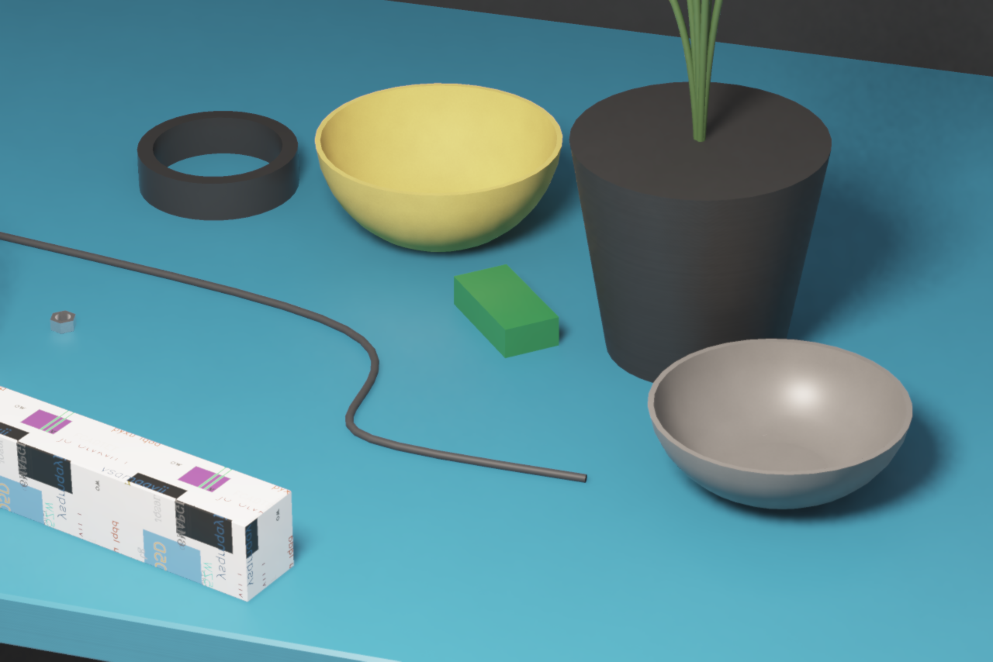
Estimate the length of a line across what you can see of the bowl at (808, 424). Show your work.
Physical span ≈ 13.1 cm
Opposite edges: (652, 424), (909, 424)
Span in the image = 909 - 652 = 257 px
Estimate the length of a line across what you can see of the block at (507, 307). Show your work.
Physical span ≈ 3.8 cm
Opposite edges: (481, 333), (530, 287)
Span in the image = sqrt((530 - 481)^2 + (333 - 287)^2) = 67 px
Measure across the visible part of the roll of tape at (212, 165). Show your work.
Physical span ≈ 9.3 cm
Opposite edges: (138, 168), (298, 163)
Span in the image = sqrt((298 - 138)^2 + (168 - 163)^2) = 160 px
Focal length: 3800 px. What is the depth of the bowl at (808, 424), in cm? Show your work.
Depth = focal length * physical span / span in the image = 3800 * 13.1 / 257 = 193.7 cm
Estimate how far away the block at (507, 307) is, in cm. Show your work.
Depth = focal length * physical span / span in the image = 3800 * 3.8 / 67 = 215.5 cm
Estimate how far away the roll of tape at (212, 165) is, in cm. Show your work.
Depth = focal length * physical span / span in the image = 3800 * 9.3 / 160 = 220.9 cm
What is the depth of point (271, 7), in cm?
245.1
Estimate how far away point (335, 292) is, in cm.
212.5
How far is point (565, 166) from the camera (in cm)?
225.7
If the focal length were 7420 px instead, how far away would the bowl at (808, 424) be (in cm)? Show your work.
Depth = focal length * physical span / span in the image = 7420 * 13.1 / 257 = 378.2 cm
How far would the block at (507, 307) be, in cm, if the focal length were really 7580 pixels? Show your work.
Depth = focal length * physical span / span in the image = 7580 * 3.8 / 67 = 429.9 cm
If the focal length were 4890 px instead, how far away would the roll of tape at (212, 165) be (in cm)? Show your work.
Depth = focal length * physical span / span in the image = 4890 * 9.3 / 160 = 284.2 cm
